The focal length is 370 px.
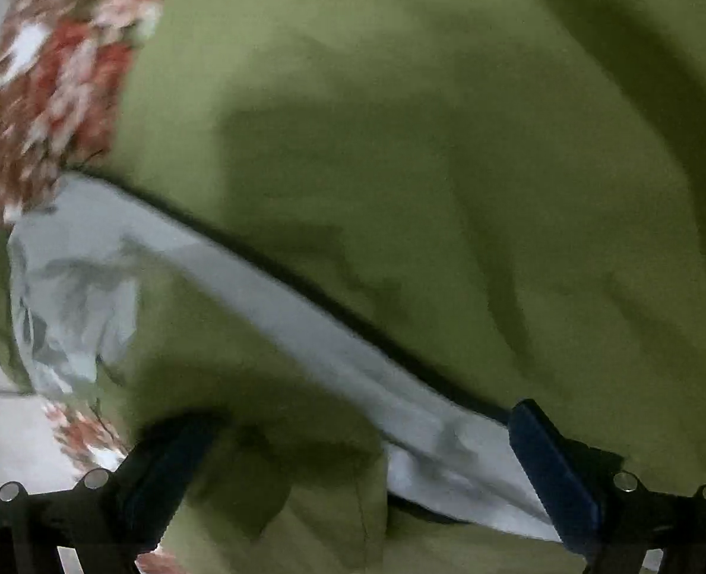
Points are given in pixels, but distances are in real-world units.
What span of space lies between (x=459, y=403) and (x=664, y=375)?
0.348 feet

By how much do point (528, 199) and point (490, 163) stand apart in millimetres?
22

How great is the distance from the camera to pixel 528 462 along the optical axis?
9.1 cm

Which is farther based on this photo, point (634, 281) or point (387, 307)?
point (387, 307)

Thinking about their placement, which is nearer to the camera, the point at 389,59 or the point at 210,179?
the point at 389,59

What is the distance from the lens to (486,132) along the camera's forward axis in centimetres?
13.3

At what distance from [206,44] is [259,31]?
4.2 centimetres

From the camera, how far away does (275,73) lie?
16.3 centimetres

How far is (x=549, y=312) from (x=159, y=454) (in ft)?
0.500

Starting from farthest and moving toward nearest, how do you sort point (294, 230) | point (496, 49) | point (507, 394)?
point (294, 230)
point (507, 394)
point (496, 49)

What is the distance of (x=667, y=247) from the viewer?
11.3 centimetres

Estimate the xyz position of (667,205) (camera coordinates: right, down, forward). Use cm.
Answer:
(13.2, -3.7, 10.8)

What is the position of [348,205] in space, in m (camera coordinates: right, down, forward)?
(-0.002, -0.038, 0.168)

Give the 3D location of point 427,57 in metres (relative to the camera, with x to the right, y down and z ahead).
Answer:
(0.031, -0.099, 0.133)

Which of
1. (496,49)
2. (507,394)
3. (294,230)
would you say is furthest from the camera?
(294,230)

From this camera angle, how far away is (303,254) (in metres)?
0.183

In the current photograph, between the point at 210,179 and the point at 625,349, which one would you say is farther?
the point at 210,179

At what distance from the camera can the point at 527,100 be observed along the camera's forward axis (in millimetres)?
122

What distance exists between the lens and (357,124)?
155 millimetres

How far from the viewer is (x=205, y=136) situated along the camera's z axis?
19.0 cm

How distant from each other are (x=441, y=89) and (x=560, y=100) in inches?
1.99

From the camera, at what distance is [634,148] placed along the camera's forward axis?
10.9 cm

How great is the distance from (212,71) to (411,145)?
0.130m
